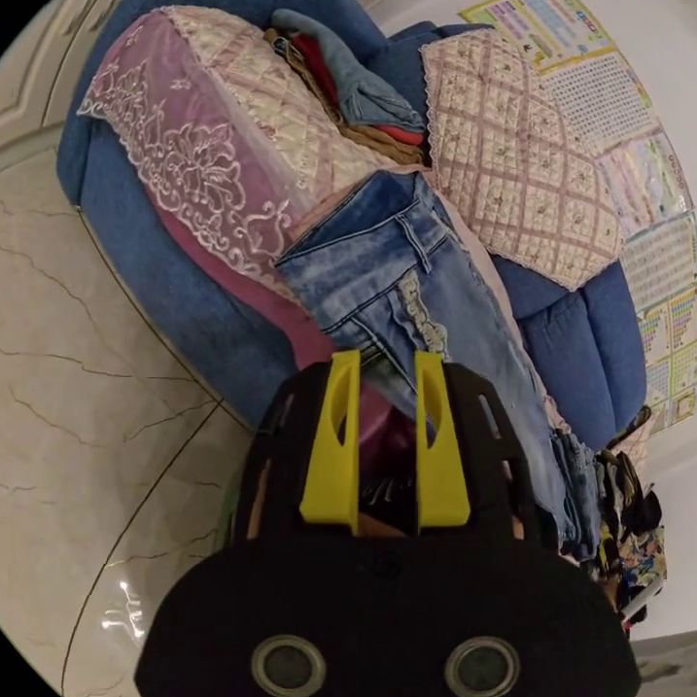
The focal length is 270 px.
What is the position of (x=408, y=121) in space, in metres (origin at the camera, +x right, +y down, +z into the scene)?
(0.116, -0.522, 0.492)

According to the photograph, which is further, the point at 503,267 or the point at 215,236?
the point at 503,267

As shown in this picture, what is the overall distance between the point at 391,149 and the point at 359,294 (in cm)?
46.0

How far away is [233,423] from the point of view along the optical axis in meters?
0.644

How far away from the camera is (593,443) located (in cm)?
96.0

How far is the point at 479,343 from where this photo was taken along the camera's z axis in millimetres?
321

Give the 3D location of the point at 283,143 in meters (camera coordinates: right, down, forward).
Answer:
(-0.072, -0.201, 0.227)

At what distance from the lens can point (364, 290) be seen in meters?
0.215

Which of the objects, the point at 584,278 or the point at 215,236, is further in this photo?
the point at 584,278

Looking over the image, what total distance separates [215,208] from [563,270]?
3.099 ft

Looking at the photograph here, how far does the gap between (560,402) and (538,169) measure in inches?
35.21

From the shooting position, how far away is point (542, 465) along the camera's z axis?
447mm

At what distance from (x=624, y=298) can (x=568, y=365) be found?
0.389 m

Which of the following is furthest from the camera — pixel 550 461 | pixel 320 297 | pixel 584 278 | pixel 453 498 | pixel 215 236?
pixel 584 278

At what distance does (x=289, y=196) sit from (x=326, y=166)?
0.236ft

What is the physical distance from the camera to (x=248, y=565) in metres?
0.048

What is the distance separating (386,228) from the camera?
25.3 cm

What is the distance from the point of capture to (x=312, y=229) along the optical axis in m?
0.212

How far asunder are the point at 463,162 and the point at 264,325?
685mm

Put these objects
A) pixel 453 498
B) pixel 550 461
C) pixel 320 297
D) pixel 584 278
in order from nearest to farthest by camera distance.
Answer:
pixel 453 498
pixel 320 297
pixel 550 461
pixel 584 278

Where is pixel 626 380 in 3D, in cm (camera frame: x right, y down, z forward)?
(127.3, 14.6, 83.6)

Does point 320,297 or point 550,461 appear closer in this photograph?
point 320,297

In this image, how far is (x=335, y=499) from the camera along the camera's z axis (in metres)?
0.065
